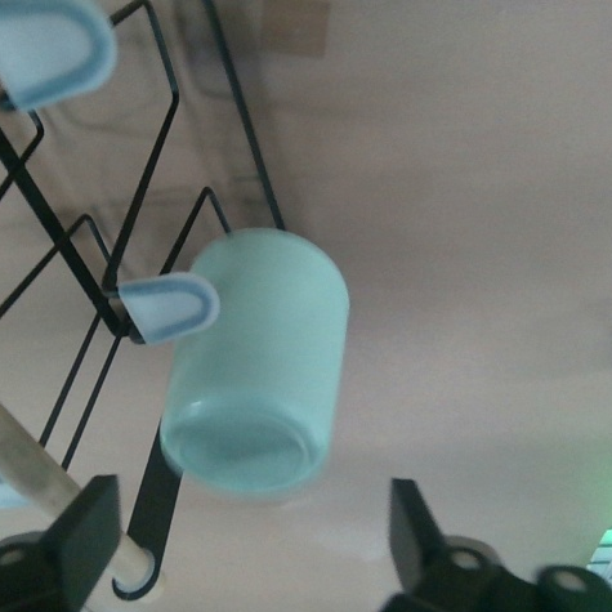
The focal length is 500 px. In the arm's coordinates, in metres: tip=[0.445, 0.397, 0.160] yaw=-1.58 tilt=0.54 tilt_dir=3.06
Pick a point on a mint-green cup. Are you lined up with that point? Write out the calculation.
Mint-green cup: pixel (255, 379)
Spot straight below the gripper: (263, 448)
Gap right in the image ≈ -0.002 m
Gap up in the image ≈ 0.026 m
Image right, in the arm's axes = (cos(yaw), sin(yaw)) = (cos(-1.58), sin(-1.58)) = (-0.009, -1.000)
Image up, in the arm's axes = (-sin(yaw), cos(yaw)) = (1.000, -0.009)
Move = gap right × image right + gap up × image up = -0.002 × (-0.009, -1.000) + 0.026 × (1.000, -0.009) = (0.026, 0.002) m
Goal = tip + move = (0.445, 0.397) + (0.026, 0.002) = (0.471, 0.399) m
Length of the move = √(0.026² + 0.002²) = 0.026 m
Lined up (within 0.02 m)? 0.026 ≥ 0.02, so no
